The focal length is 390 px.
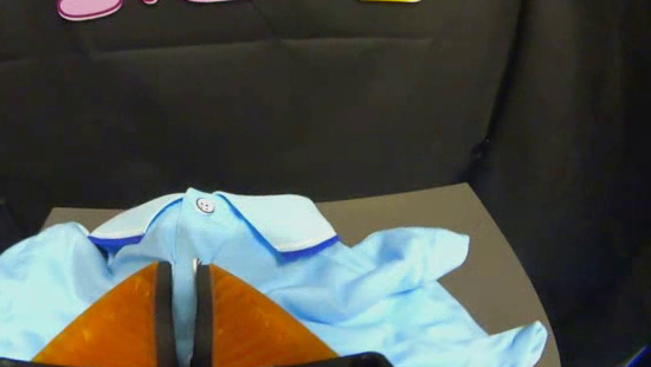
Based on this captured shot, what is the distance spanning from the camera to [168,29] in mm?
549

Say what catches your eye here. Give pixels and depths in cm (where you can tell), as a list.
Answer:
- light blue polo shirt [367, 309]
- grey table [492, 237]: 72.0 cm

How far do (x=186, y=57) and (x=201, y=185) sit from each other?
1.043ft

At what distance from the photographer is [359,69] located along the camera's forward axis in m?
0.689

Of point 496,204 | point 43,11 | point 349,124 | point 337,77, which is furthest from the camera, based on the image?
point 496,204

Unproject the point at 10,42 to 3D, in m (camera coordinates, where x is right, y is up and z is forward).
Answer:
(-0.534, 0.270, 0.461)

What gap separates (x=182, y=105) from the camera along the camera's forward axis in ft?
2.135

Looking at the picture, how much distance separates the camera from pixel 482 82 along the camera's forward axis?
2.555 feet

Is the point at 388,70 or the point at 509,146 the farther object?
the point at 509,146

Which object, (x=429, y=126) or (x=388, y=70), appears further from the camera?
(x=429, y=126)

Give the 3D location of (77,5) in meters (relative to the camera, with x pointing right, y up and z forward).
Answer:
(-0.389, 0.330, 0.470)

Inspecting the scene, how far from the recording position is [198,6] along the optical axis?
53.8 centimetres

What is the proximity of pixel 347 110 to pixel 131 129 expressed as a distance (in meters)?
0.417

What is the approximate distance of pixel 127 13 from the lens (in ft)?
1.670

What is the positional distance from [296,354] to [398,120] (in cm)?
73.4

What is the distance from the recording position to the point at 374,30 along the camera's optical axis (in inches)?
25.35

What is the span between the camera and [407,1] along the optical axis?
0.621m

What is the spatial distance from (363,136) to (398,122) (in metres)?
0.080
